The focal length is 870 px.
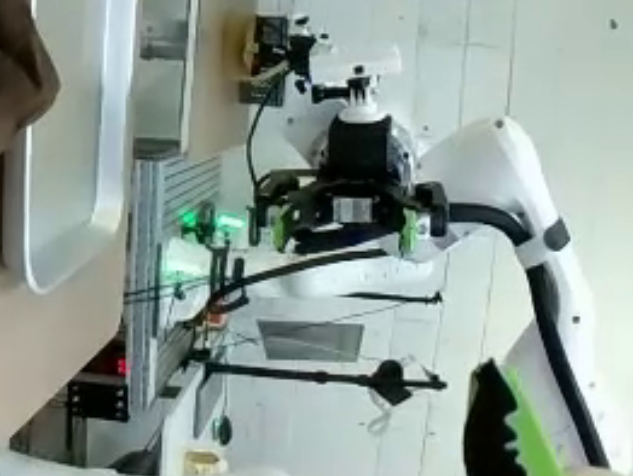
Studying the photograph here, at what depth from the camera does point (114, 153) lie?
2.991ft

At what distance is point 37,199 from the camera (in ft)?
2.35

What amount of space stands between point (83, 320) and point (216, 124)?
63.57 inches

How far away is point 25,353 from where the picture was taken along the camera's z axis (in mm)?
721

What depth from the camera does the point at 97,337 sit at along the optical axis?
0.95 metres

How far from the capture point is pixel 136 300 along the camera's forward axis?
82.96 inches

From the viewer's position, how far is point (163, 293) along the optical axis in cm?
214.1

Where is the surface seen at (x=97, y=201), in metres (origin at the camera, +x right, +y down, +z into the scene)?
(-0.228, -0.037, 0.893)

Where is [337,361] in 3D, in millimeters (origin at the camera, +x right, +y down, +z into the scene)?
(75, 416, 2934)

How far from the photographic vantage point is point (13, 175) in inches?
24.74

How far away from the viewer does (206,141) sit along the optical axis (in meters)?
2.38

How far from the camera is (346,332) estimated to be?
9.711ft

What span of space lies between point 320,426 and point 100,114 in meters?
3.52

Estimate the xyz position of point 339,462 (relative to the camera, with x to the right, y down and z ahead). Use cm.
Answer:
(13.1, 111.2, 424.2)
